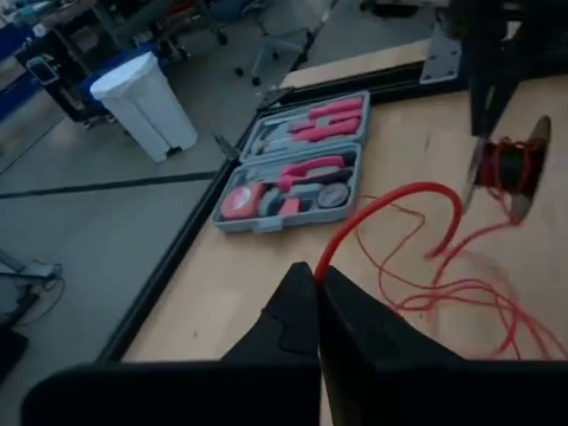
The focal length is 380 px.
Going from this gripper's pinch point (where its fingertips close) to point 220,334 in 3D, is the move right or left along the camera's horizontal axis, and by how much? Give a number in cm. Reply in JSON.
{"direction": "left", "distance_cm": 8.0}

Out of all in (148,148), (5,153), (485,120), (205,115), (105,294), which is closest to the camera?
(485,120)

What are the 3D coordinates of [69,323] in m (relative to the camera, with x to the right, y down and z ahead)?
(-1.085, 0.558, 1.914)

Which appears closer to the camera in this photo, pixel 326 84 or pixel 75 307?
pixel 326 84

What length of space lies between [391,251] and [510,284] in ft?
0.372

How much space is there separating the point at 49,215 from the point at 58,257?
2.376 ft

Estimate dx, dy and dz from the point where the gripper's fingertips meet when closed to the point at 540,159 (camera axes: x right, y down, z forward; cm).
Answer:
(13.8, -5.1, 11.1)

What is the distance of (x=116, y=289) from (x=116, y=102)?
1.201 metres

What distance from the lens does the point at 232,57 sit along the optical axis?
149.94 inches

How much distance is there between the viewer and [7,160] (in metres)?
4.678

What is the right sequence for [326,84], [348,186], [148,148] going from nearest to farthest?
[348,186], [326,84], [148,148]

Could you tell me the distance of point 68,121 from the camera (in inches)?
186.12

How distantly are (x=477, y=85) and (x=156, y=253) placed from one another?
77.66 inches

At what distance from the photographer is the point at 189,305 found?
46.9cm

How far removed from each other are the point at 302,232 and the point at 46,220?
3072 millimetres

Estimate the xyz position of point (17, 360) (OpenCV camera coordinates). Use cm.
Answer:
(-132.2, 73.0, 187.0)

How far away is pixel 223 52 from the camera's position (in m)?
4.070

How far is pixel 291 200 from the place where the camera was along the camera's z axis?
499mm

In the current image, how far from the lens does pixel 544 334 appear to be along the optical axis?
0.286m

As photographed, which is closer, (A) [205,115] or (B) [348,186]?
(B) [348,186]

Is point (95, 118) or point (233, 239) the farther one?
point (95, 118)

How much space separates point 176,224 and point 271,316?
7.069 feet

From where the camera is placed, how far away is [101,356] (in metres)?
0.446

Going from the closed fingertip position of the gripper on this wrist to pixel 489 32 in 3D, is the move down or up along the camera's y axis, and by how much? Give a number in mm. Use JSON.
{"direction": "up", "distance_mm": 126}

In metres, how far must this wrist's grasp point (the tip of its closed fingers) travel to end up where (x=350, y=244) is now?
0.326

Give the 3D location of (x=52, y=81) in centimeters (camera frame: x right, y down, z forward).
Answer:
(-215.9, -123.0, 355.0)

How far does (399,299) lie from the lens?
0.358 m
